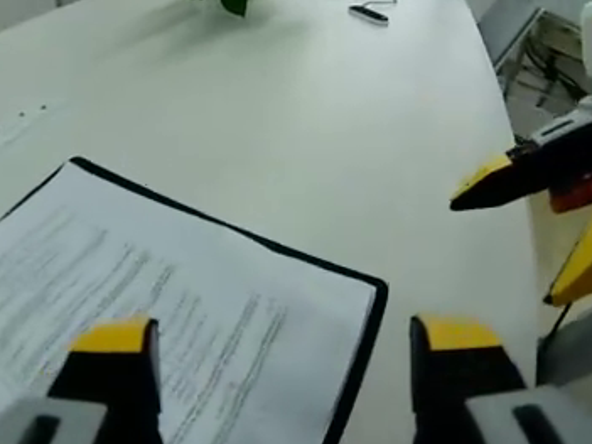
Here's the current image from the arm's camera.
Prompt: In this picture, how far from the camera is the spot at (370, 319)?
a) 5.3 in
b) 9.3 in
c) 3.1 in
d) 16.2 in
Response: b)

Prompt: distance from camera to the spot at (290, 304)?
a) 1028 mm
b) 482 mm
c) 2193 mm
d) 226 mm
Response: d)

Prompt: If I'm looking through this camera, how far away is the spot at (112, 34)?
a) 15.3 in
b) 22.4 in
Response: b)

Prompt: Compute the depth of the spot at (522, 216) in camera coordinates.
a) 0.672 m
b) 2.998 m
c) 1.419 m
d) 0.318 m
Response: d)

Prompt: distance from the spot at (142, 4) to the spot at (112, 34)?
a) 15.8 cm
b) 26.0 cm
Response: b)

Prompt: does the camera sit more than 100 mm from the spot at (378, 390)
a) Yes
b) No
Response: a)

